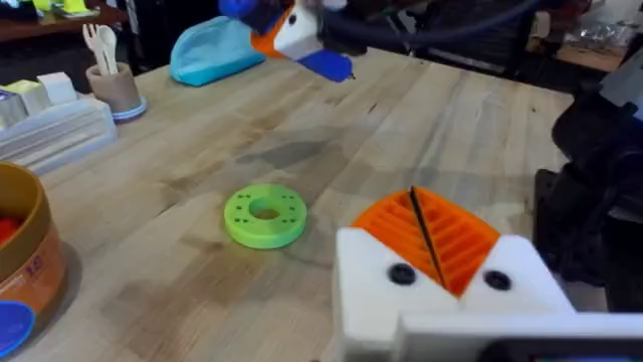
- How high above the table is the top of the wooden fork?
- Roughly 11 cm.
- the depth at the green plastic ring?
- Roughly 41 cm.
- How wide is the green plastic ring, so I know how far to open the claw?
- Roughly 9 cm.
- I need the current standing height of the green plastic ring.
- Roughly 2 cm.
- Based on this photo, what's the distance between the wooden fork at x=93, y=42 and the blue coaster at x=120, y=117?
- Roughly 11 cm.
